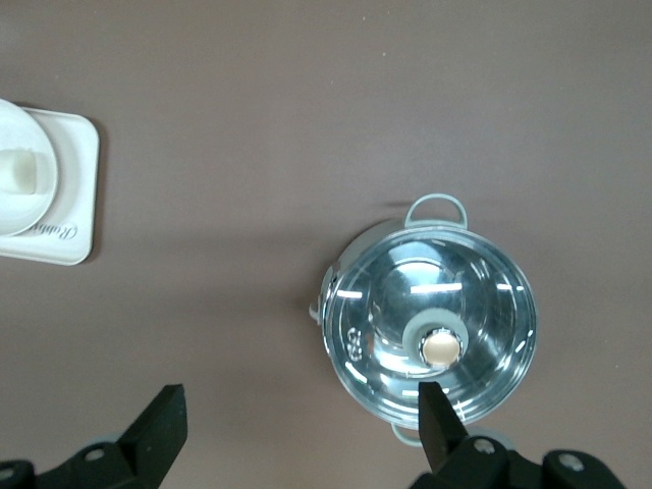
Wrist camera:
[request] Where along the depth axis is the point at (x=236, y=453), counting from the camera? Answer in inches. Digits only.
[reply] 24.3
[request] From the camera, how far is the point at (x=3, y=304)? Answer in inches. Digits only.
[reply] 23.9
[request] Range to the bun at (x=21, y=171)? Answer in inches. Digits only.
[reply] 22.6
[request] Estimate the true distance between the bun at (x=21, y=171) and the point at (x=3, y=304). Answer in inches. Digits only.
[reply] 8.3
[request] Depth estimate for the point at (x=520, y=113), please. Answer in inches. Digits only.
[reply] 21.2
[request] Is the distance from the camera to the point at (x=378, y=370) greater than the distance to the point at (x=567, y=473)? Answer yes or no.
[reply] yes
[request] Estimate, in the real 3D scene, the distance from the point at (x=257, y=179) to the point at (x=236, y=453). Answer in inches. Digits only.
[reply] 16.9
